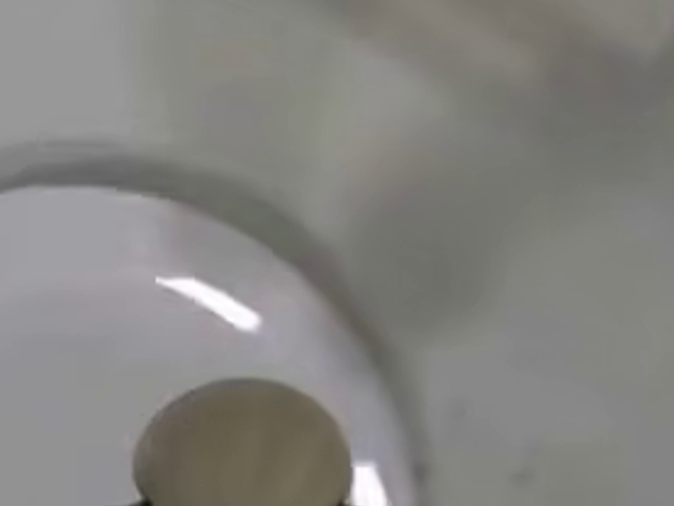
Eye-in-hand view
Range to the spot at pixel 154,159?
37.4 centimetres
Range to the spot at pixel 149,88?
37.4 centimetres
Range to the spot at pixel 512,254?
43.0 centimetres
Range to the spot at pixel 553,115?
43.7 centimetres
Range to the spot at pixel 514,171?
43.1 centimetres
Range to the spot at pixel 548,207?
43.6 centimetres
Q: distance between the spot at pixel 149,88 and the spot at pixel 25,417?
16.4 centimetres
The spot at pixel 25,417: less than 70 centimetres from camera? Answer yes or no.
Yes
